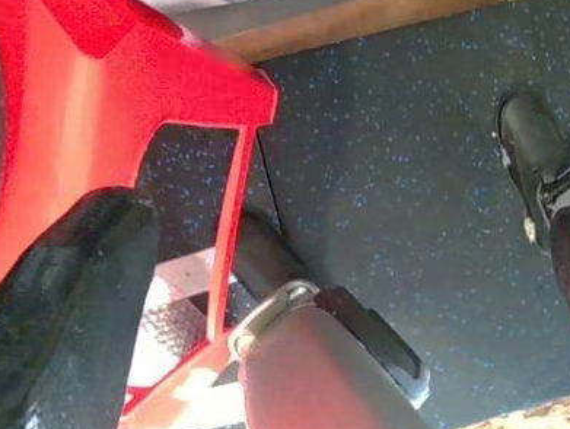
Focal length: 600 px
- distance from the dark speckled floor @ <414, 151> to the red basket @ <80, 95> (cm): 50
- nearest pick (the dark speckled floor @ <414, 151>, the red basket @ <80, 95>): red basket
- the spot at <22, 121>/the spot at <198, 355> closer to camera: spot at <22, 121>
